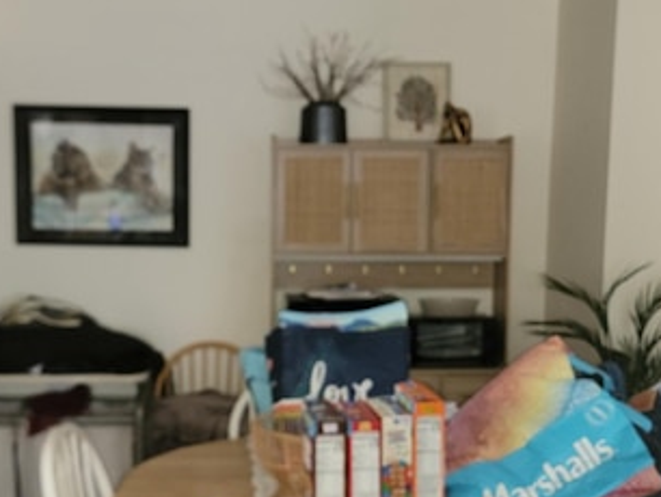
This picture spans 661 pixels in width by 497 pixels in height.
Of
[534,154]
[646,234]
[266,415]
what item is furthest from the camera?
[534,154]

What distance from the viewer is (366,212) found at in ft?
12.1

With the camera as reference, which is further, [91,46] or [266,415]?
[91,46]

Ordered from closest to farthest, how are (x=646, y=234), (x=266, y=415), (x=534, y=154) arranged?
(x=266, y=415) → (x=646, y=234) → (x=534, y=154)

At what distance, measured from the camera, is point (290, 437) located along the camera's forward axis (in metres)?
1.93

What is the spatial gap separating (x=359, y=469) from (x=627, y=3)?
89.2 inches

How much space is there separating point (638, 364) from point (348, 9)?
184cm

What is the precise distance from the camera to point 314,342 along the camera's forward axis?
249 cm

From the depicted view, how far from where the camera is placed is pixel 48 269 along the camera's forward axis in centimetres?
389

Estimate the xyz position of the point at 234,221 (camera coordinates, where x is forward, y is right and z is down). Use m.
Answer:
(3.97, -0.41, -0.11)

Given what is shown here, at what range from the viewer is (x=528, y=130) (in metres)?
4.07

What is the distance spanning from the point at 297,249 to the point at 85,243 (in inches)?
35.9

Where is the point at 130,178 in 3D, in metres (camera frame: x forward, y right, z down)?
(3.90, -0.83, -0.29)

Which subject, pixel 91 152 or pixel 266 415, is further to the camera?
pixel 91 152

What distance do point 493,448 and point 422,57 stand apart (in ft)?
7.88

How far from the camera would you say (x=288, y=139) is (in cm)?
391

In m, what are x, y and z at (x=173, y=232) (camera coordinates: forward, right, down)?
(3.92, -0.66, -0.07)

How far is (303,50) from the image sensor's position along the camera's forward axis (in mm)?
3957

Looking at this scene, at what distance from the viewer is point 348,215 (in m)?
3.69

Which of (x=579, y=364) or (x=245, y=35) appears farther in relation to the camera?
(x=245, y=35)

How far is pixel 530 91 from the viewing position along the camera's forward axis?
13.3ft

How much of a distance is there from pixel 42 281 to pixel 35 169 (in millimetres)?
466

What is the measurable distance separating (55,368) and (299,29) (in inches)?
66.5
